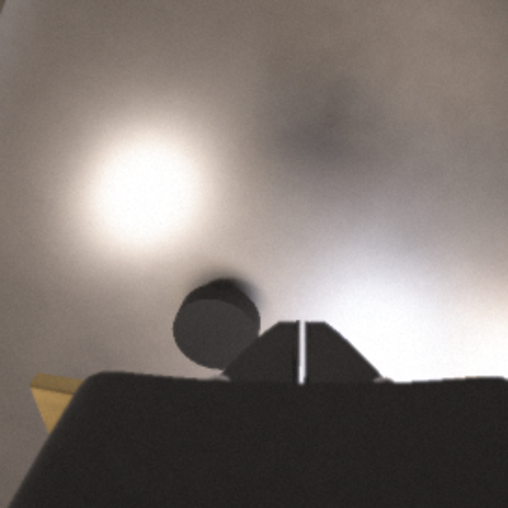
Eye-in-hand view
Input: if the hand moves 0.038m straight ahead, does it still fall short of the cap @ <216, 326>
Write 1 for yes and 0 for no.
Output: 1
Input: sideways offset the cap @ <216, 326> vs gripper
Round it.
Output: Close to 0.05m left.
